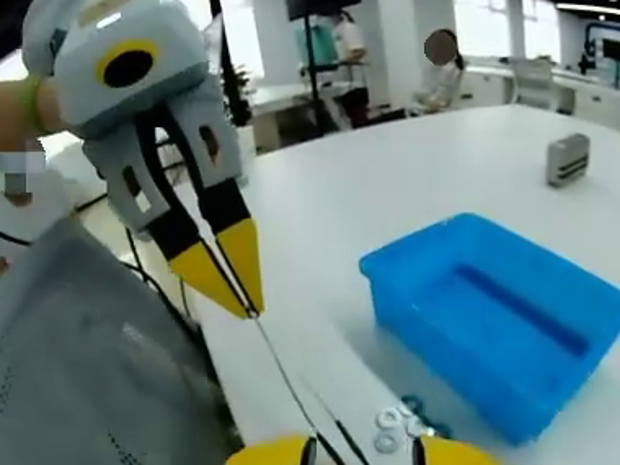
Measured from the camera, the spot at pixel (491, 4) is 3.96m away.
The spot at pixel (376, 359) is at a depth of 0.22m.
The estimated distance from the spot at pixel (152, 59) to the spot at pixel (602, 116) is 2.71m.
From the spot at pixel (491, 4) to the spot at pixel (470, 173) it is 5.52m.
The scene depth at the spot at pixel (470, 173) is 0.49m.
Between the spot at pixel (152, 59) and the spot at pixel (602, 116), the one lying at greater depth is the spot at pixel (602, 116).
